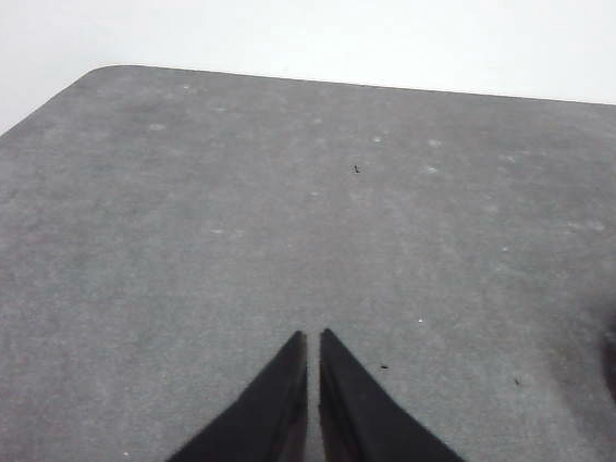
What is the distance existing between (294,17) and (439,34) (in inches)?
7.78

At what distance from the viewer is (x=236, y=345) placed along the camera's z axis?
276mm

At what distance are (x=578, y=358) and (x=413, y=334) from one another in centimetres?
9.6

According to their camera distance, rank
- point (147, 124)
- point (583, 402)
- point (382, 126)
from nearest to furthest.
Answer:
1. point (583, 402)
2. point (147, 124)
3. point (382, 126)

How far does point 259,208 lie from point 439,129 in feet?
0.940

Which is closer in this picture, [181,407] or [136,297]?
[181,407]

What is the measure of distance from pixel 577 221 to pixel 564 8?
0.381m

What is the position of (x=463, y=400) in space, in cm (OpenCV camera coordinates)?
(8.0, 8.8, 25.6)

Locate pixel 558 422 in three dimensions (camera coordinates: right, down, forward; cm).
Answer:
(12.6, 9.6, 24.9)

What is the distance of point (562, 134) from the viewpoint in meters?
0.602

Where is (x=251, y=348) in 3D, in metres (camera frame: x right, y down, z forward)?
(-0.031, 0.065, 0.275)

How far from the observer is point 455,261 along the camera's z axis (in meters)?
0.361

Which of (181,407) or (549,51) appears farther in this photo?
(549,51)

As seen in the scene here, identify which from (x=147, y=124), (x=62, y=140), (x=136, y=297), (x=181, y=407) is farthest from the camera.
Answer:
(x=147, y=124)

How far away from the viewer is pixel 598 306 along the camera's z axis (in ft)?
1.083

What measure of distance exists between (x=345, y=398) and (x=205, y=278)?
245mm

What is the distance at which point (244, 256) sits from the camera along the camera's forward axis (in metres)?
0.346

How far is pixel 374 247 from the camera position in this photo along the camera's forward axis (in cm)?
36.8

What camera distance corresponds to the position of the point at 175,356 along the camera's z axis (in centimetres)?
26.6

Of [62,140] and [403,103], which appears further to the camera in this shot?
[403,103]

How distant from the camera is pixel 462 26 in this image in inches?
26.21

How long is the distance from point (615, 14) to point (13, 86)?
0.837 m

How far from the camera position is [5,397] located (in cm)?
23.7
